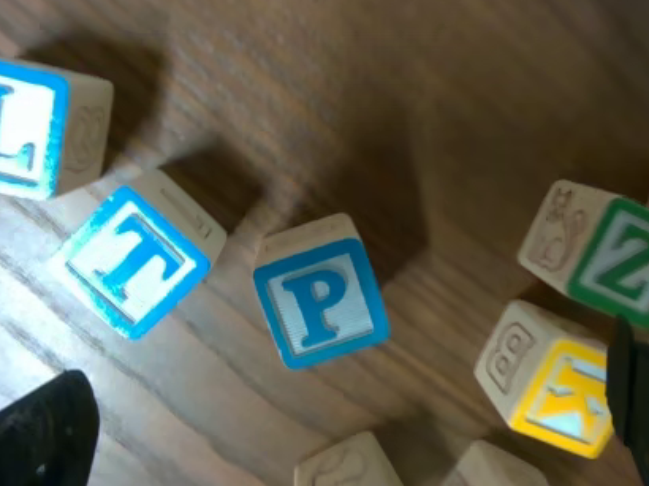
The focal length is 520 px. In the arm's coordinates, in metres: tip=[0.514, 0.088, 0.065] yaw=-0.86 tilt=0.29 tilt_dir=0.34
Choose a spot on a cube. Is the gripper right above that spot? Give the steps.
Cube: at (317, 287)
Spot straight below the gripper: (323, 323)
Error right in the image ≈ -0.002 m
Error up in the image ≈ 0.010 m
Image right, in the arm's axes = (cos(yaw), sin(yaw)) = (cos(-0.86), sin(-0.86)) = (0.652, -0.758)
Image up, in the arm's axes = (-sin(yaw), cos(yaw)) = (0.758, 0.652)
Move = error right × image right + error up × image up = -0.002 × (0.652, -0.758) + 0.010 × (0.758, 0.652) = (0.006, 0.008) m
Goal = tip + move = (0.514, 0.088) + (0.006, 0.008) = (0.520, 0.096) m
Distance to move = √(0.006² + 0.008²) = 0.010 m
Lined up (within 0.02 m)? 0.010 < 0.02, so yes
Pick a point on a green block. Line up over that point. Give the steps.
Green block: at (630, 274)
Spot straight below the gripper: (323, 323)
Error right in the image ≈ 0.082 m
Error up in the image ≈ 0.011 m
Image right, in the arm's axes = (cos(yaw), sin(yaw)) = (cos(-0.86), sin(-0.86)) = (0.652, -0.758)
Image up, in the arm's axes = (-sin(yaw), cos(yaw)) = (0.758, 0.652)
Move = error right × image right + error up × image up = 0.082 × (0.652, -0.758) + 0.011 × (0.758, 0.652) = (0.062, -0.055) m
Goal = tip + move = (0.514, 0.088) + (0.062, -0.055) = (0.576, 0.033) m
Distance to move = √(0.062² + (-0.055)²) = 0.083 m
Lined up before the move (within 0.02 m)? 0.083 ≥ 0.02, so no
